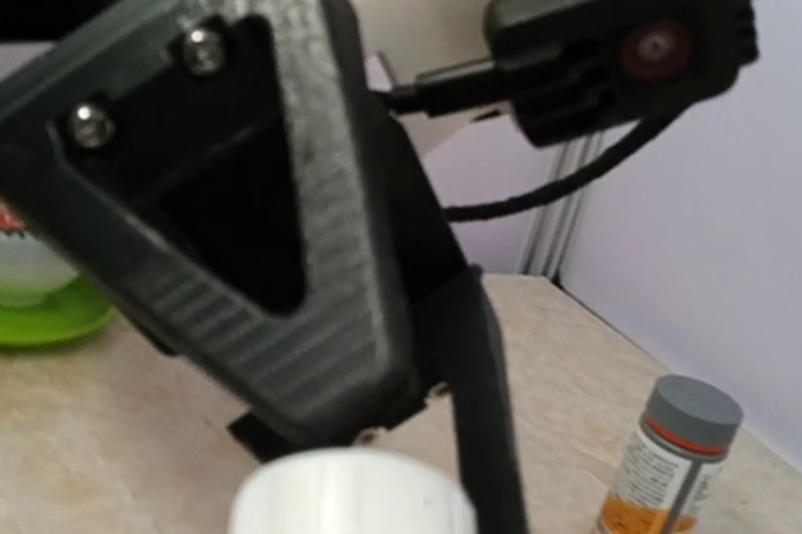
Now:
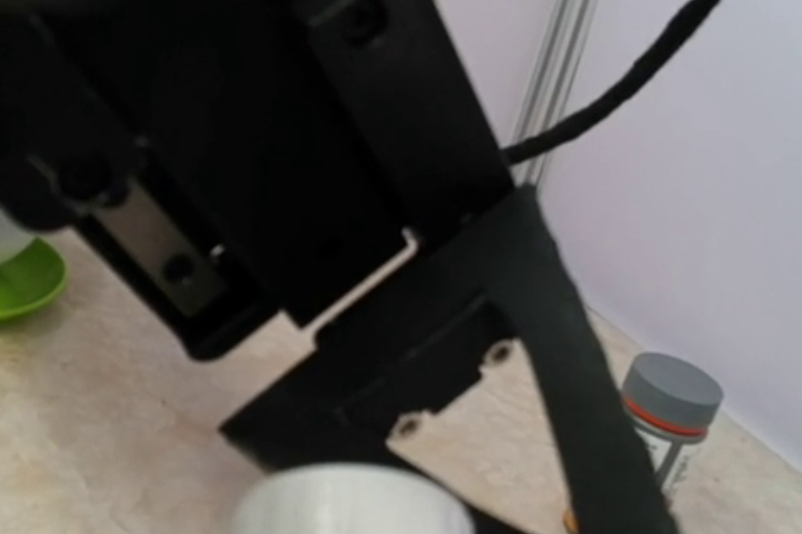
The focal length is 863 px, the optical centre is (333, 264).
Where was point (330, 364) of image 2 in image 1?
moved
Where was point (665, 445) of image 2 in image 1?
[686, 463]
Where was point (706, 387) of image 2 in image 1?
[726, 408]
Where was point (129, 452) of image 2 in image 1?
[172, 467]
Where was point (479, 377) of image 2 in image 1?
moved
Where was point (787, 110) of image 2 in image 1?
out of view
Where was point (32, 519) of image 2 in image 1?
[80, 526]
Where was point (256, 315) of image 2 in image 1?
moved
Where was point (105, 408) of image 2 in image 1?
[151, 426]
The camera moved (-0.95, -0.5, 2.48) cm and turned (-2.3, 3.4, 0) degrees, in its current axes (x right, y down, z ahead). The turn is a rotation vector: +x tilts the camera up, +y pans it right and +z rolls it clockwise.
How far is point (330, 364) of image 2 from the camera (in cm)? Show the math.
Match in image 1: it moved, so can't triangulate
Depth ≈ 14.9 cm
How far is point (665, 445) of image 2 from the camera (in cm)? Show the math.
Match in image 1: (686, 463)
Lens distortion: too large to triangulate
Depth ≈ 41.6 cm
